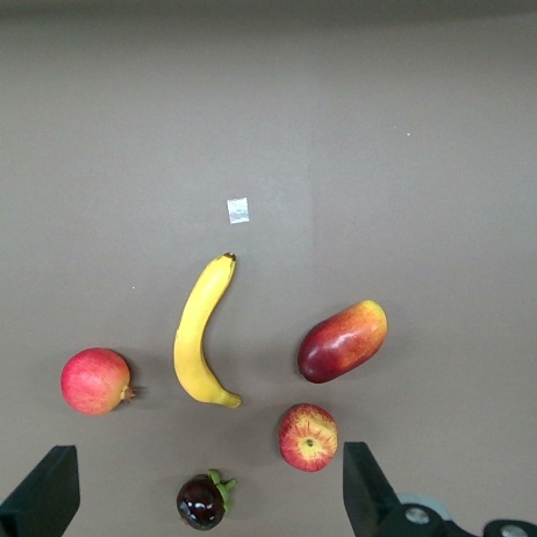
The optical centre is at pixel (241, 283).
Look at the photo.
Prompt: In the camera's frame, with x right, y forward, z up, what is the (x, y, z) position of the apple in centimeters?
Response: (7.5, 50.6, -17.3)

Prompt: Assuming the axes x right, y forward, z up, what is the location of the banana in centimeters relative to the camera?
Response: (-6.0, 53.6, -6.5)

